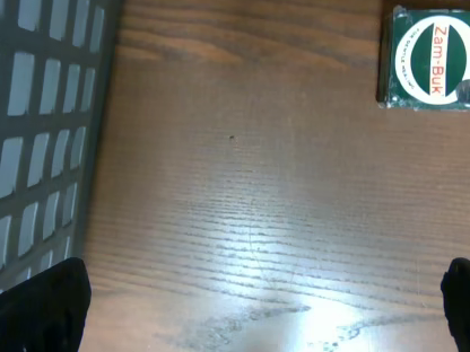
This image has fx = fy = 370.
sideways move to the small green tin at (433, 60): Right: 10.9 centimetres
the small green tin at (433, 60) vertical offset from gripper line, end-effector frame: Up: 2.2 centimetres
forward gripper travel left to the small green tin at (433, 60): 16.4 centimetres
